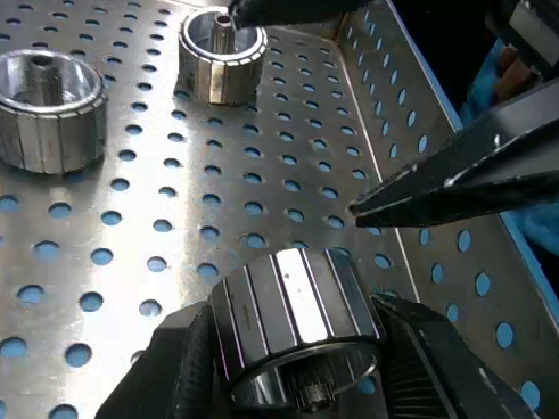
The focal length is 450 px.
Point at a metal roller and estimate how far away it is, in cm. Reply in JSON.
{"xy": [41, 97], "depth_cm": 13.9}
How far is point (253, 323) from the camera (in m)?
0.092
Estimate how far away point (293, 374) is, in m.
0.105
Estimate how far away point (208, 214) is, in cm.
15.4
